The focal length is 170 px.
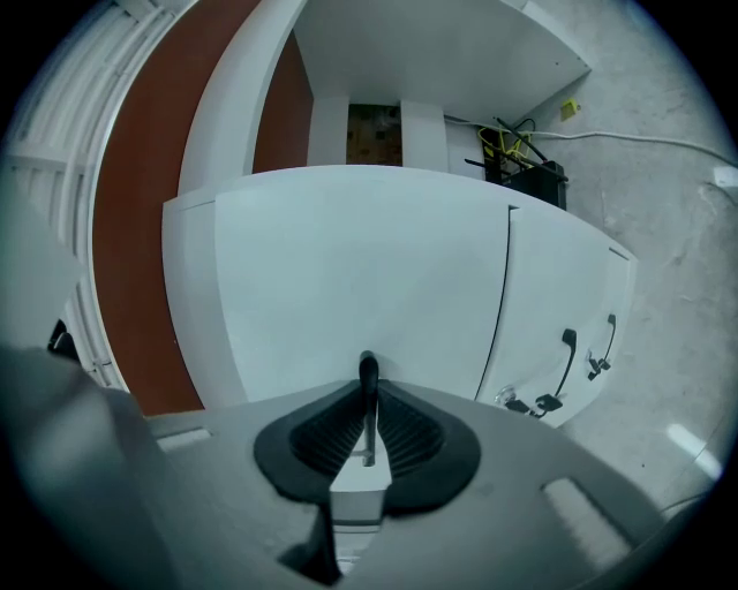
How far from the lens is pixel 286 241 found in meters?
0.093

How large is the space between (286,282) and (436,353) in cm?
10.4

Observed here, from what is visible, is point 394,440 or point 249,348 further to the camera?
point 249,348

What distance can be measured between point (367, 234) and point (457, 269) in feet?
0.192

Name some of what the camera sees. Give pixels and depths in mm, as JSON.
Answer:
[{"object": "slim dark drawer handle", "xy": [367, 370], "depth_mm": 98}]

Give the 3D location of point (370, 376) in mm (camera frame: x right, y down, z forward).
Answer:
(2, 46, 96)

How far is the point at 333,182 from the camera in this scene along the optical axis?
8.8 centimetres

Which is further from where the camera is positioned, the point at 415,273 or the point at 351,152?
the point at 351,152

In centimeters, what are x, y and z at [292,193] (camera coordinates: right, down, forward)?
(-4.3, -6.0, 8.7)

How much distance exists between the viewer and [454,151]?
1.614 feet

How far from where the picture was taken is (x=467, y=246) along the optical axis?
98 mm

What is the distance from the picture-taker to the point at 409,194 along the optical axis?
0.093 meters

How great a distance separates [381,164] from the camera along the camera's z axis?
56.2cm

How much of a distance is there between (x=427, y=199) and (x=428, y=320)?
2.90 inches

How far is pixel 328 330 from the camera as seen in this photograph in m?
0.102

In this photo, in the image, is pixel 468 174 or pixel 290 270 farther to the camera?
pixel 468 174

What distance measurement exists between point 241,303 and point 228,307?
0.010 metres

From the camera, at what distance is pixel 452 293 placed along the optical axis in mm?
103
